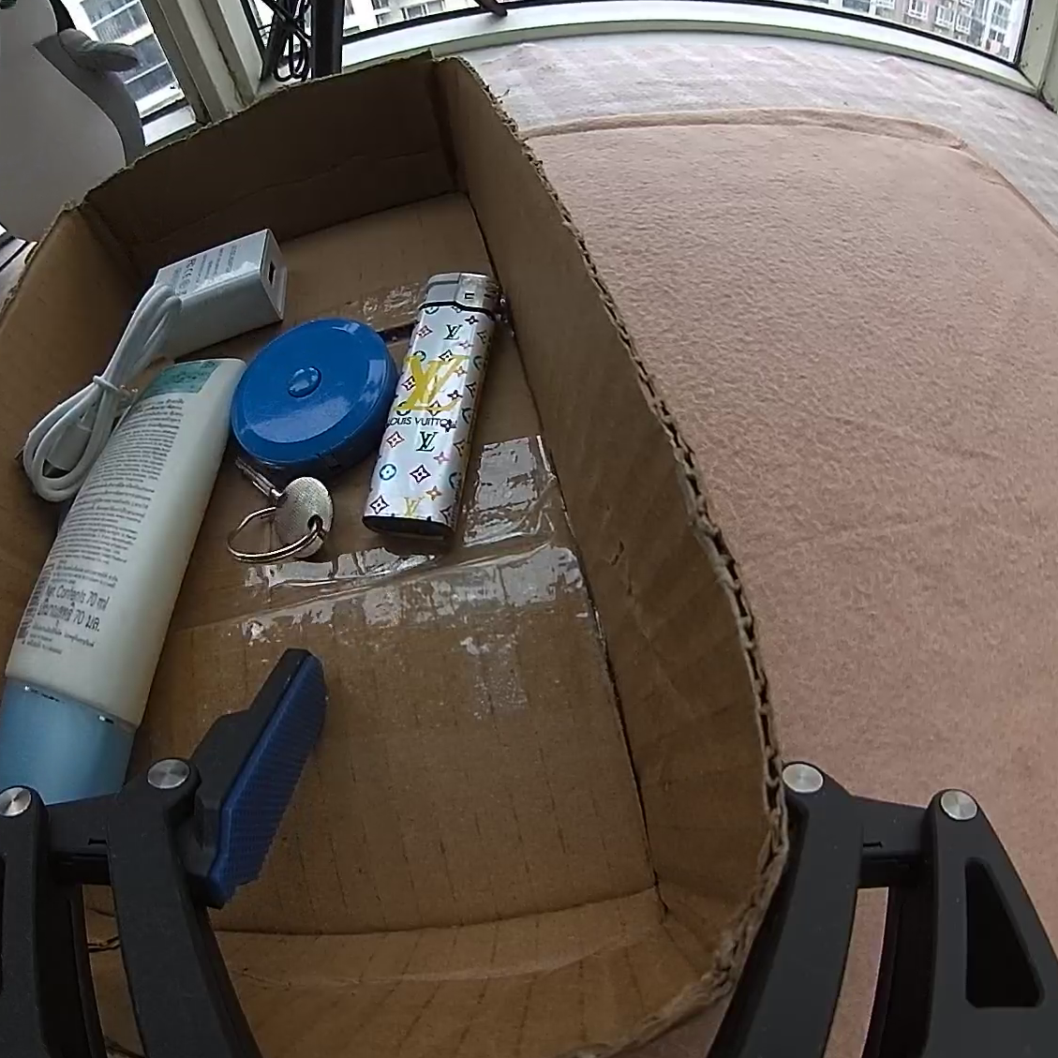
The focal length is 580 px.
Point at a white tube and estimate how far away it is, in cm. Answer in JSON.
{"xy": [125, 533], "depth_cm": 13.2}
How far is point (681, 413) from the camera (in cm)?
16.5
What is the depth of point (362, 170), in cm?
21.1
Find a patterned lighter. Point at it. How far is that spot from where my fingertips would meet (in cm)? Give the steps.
Where the fingertips would meet: at (486, 661), depth ≈ 12.9 cm
Patterned lighter: at (428, 411), depth ≈ 15.3 cm
Ahead = object depth − fingertip depth = 15.3 − 12.9 = 2.4 cm
Right of the fingertips ≈ -1.5 cm
Down from the fingertips ≈ -6.1 cm
Total distance = √(ahead² + right² + down²) = √(2.4² + (-1.5)² + (-6.1)²) = 6.7 cm
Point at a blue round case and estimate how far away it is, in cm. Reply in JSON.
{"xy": [311, 399], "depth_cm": 15.8}
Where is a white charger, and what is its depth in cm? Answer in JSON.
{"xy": [224, 277], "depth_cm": 18.1}
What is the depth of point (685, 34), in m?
0.35
